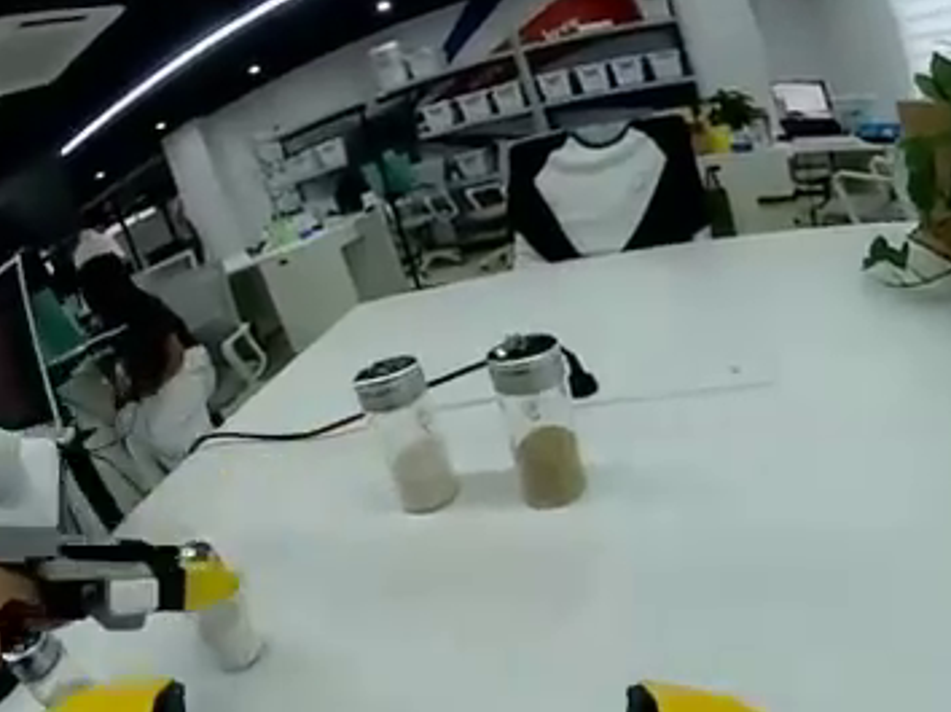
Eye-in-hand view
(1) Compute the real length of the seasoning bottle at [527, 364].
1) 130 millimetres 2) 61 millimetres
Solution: 1
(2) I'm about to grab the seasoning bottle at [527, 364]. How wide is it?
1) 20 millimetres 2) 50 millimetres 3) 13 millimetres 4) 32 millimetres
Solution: 2
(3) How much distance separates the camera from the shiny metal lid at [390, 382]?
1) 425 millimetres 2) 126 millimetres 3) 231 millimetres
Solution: 1
